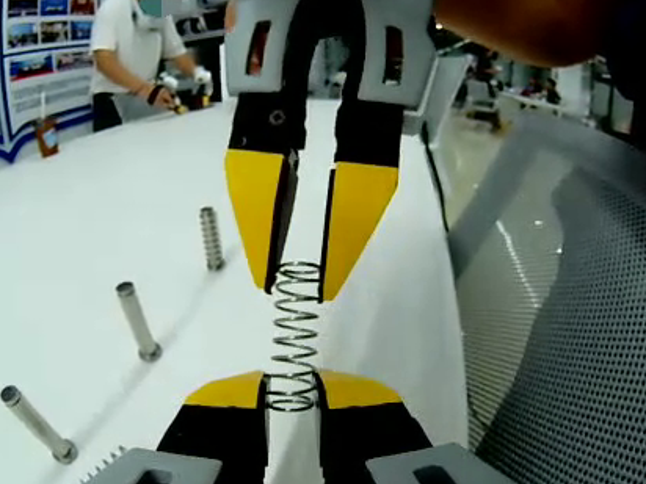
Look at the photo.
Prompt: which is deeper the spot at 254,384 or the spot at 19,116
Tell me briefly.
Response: The farther one is the spot at 19,116.

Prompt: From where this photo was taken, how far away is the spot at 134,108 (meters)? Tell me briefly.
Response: 1.228m or so.

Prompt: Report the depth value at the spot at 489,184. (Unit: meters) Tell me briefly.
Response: Estimated at 0.316m.

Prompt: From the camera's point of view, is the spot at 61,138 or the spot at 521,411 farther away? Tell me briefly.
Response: The more distant is the spot at 61,138.

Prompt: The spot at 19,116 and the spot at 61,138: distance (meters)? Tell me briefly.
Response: ~0.425m

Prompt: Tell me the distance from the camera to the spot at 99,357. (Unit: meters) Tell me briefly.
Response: Roughly 0.182m.

